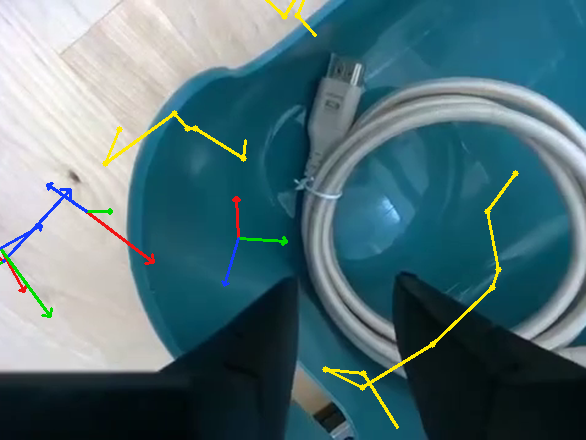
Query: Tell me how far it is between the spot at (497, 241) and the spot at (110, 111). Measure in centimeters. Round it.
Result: 21 centimetres
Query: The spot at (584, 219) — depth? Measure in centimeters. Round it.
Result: 15 centimetres
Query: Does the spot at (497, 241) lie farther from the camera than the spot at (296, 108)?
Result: yes
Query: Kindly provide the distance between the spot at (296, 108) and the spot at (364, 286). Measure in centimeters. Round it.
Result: 10 centimetres
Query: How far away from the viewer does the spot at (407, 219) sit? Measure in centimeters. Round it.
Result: 21 centimetres
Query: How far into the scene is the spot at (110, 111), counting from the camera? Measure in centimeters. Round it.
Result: 18 centimetres
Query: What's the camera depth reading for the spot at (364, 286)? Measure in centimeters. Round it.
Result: 21 centimetres
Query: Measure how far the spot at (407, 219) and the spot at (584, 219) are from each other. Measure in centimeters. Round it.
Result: 8 centimetres
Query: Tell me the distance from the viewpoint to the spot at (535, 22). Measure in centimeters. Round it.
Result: 19 centimetres
